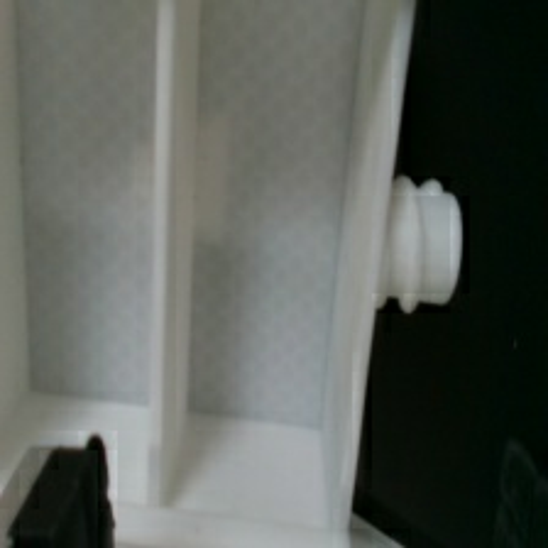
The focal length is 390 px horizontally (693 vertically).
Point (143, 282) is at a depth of 153 millimetres.
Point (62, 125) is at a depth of 142 millimetres.
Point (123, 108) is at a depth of 141 millimetres.
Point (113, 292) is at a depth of 154 millimetres.
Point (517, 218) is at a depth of 154 millimetres.
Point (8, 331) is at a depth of 152 millimetres.
